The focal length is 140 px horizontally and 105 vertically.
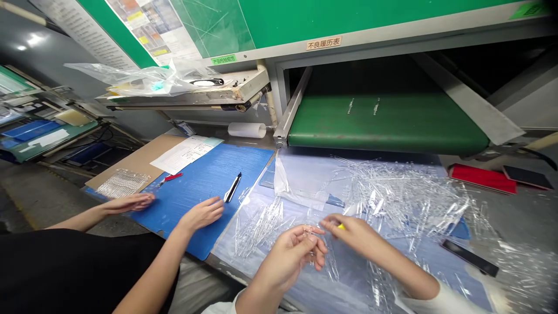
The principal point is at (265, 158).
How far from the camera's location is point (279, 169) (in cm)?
48.8

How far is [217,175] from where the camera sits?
1.783ft

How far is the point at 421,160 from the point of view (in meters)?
0.429

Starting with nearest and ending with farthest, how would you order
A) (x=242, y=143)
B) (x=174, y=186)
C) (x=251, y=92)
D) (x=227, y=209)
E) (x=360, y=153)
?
1. (x=251, y=92)
2. (x=227, y=209)
3. (x=360, y=153)
4. (x=174, y=186)
5. (x=242, y=143)

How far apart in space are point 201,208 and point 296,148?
0.413 m

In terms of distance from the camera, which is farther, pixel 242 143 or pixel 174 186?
pixel 242 143

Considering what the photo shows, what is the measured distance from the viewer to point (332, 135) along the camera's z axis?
0.392 meters

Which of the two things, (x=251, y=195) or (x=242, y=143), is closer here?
(x=251, y=195)

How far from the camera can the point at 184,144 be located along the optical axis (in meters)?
0.742

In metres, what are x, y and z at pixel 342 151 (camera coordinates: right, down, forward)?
(0.283, -0.034, 0.504)

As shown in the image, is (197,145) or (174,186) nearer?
(174,186)

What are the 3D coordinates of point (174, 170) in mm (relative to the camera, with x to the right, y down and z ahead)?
(-404, 70, 609)

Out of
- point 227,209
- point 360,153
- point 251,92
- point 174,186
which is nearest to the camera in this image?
point 251,92

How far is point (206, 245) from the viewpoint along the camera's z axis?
368 millimetres

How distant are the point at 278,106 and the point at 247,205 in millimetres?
499

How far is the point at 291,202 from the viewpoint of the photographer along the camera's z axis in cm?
40.0

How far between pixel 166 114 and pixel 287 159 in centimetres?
88.9

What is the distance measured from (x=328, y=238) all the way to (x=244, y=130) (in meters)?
0.574

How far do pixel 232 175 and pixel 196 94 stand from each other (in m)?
0.354

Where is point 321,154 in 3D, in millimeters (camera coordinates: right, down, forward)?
(207, -21, 511)

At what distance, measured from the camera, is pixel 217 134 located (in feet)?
2.527

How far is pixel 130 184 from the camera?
59.7cm

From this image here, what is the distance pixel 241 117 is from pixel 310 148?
1.285 ft
